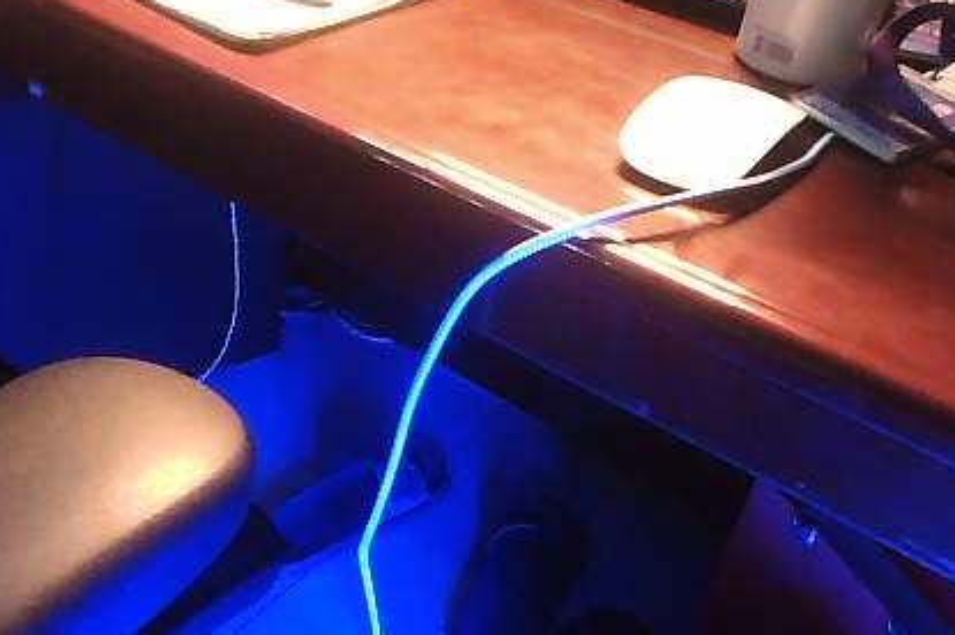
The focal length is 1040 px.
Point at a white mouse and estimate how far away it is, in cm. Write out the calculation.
Location: (700, 132)
Opposite edges: (620, 132), (788, 132)
Size in pixels = 788 - 620 = 168 px
True size ≈ 7.4 cm
Distance = focal length · true size / size in pixels = 1040 · 7.4 / 168 = 45.8 cm
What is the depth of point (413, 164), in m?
0.428
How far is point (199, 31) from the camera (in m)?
0.503
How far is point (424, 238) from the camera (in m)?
0.435
